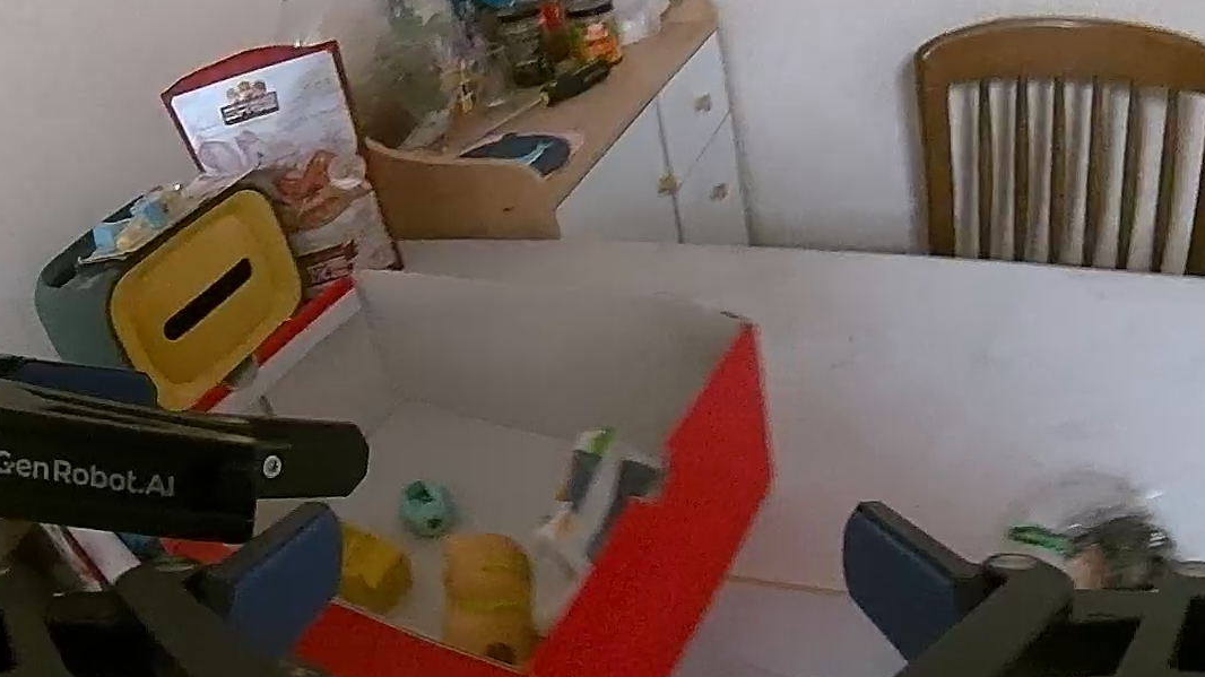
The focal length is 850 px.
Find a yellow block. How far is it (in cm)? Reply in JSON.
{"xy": [375, 569], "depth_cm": 41.5}
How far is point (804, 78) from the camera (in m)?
1.202
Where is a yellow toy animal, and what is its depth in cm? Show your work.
Position in the image: (488, 592)
Endpoints: (443, 597), (532, 600)
Span in the image = √((532 - 443)² + (600 - 597)²) = 89 px
Physical span ≈ 4.1 cm
Depth = focal length · physical span / span in the image = 850 · 4.1 / 89 = 39.2 cm
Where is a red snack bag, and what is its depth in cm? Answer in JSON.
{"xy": [287, 146], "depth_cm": 67.0}
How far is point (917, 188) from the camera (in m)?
1.225
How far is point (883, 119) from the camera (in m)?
1.188
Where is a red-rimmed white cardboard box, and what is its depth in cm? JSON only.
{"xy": [703, 474], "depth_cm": 36.6}
